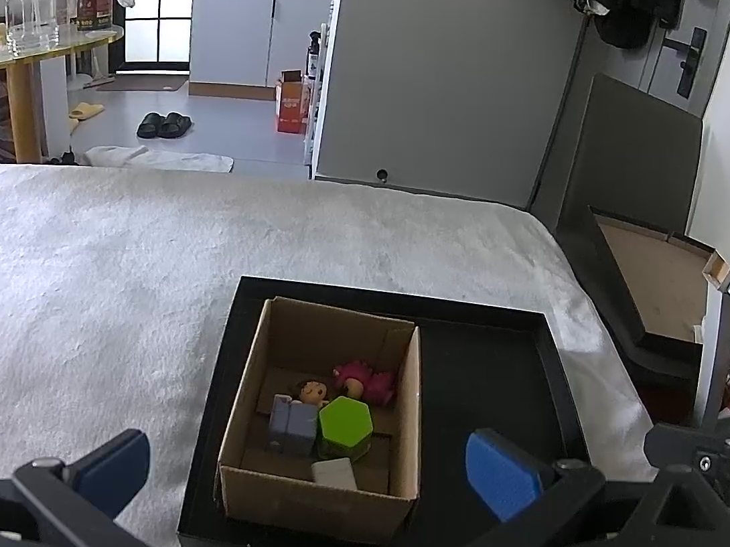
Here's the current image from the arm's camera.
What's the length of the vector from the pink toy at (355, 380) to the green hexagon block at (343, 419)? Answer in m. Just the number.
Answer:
0.066
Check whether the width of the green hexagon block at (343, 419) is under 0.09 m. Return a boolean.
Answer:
True
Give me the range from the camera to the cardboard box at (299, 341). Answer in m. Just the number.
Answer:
0.501
